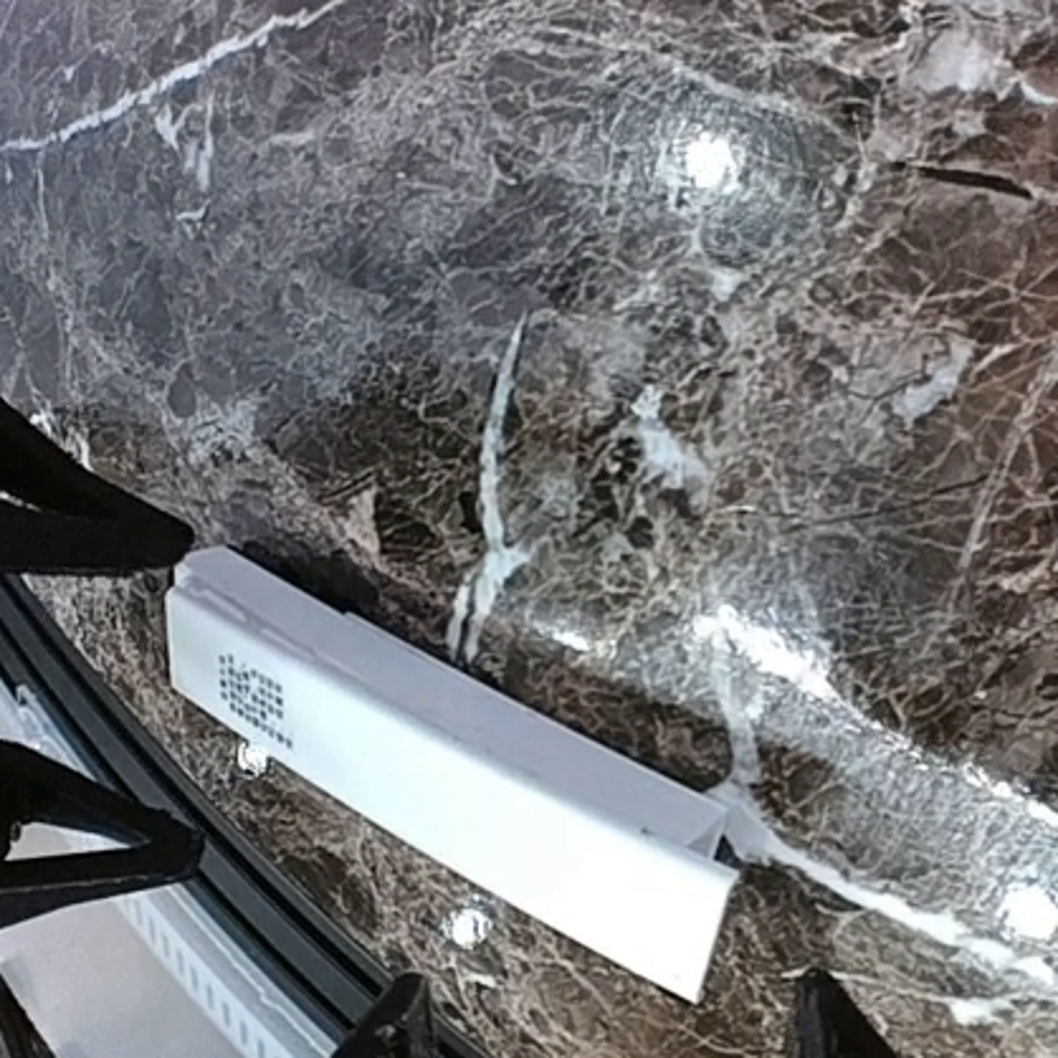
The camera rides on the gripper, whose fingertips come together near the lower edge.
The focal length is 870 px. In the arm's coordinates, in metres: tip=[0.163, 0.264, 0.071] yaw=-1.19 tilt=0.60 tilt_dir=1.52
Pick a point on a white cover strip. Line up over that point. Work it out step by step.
White cover strip: at (560, 823)
Where the gripper would land: (800, 805)
Offset right in the image ≈ -0.032 m
Offset up in the image ≈ 0.001 m
Image right, in the arm's axes = (cos(yaw), sin(yaw)) = (cos(-1.19), sin(-1.19)) = (0.372, -0.928)
Image up, in the arm's axes = (-sin(yaw), cos(yaw)) = (0.928, 0.372)
Move = offset right · image right + offset up · image up = -0.032 · (0.372, -0.928) + 0.001 · (0.928, 0.372) = (-0.011, 0.030) m
Target = tip + move = (0.163, 0.264) + (-0.011, 0.030) = (0.152, 0.294) m
Length of the move = √((-0.011)² + 0.030²) = 0.032 m
Lined up before moving (within 0.02 m)? 0.032 ≥ 0.02, so no
